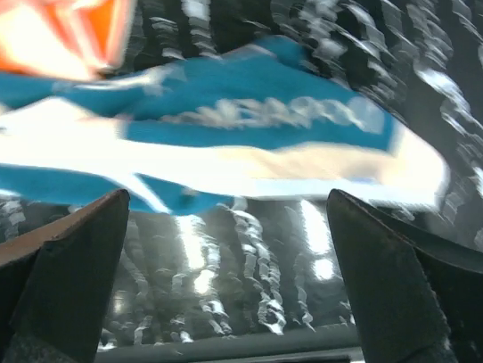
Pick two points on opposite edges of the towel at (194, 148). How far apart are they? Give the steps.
Actual span ~ 14.6 cm
Edges: (192, 59), (196, 211)
Span in the image = sqrt((196 - 192)**2 + (211 - 59)**2) = 152 px
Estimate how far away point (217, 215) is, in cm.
37.1
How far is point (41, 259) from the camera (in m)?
0.08
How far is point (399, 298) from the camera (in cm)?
8.7
